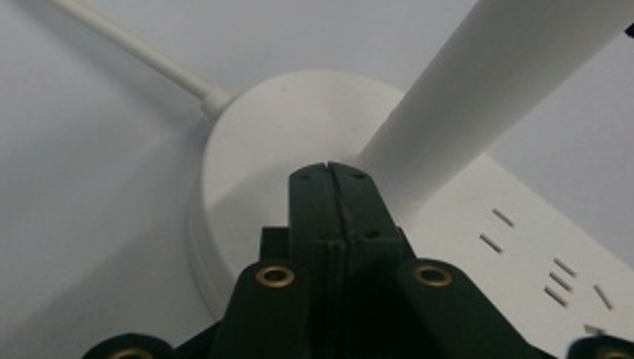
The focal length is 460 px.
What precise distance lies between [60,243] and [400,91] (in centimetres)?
12.1

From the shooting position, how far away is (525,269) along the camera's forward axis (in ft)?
0.472

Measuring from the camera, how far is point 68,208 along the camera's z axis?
133mm

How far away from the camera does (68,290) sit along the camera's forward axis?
0.121 meters

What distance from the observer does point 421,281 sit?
7.1 centimetres

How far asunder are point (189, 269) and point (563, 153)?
192mm

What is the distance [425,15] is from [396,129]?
0.172m

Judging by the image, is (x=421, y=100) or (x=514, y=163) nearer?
(x=421, y=100)

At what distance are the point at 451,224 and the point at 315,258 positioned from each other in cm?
7.6

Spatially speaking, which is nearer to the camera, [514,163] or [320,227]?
[320,227]

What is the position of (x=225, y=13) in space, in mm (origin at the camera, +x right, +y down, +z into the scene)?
(-41, -74, 202)

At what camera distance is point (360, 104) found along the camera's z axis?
0.155 metres

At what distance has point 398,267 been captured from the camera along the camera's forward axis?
7.5cm

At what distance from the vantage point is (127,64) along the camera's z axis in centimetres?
16.8

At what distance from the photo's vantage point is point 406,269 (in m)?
0.074

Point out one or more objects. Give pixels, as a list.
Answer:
- thin white cord [89,17]

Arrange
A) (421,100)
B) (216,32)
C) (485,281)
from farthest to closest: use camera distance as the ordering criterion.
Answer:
1. (216,32)
2. (485,281)
3. (421,100)

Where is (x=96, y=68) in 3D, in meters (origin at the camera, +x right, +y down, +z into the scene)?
(-0.081, -0.041, 0.162)
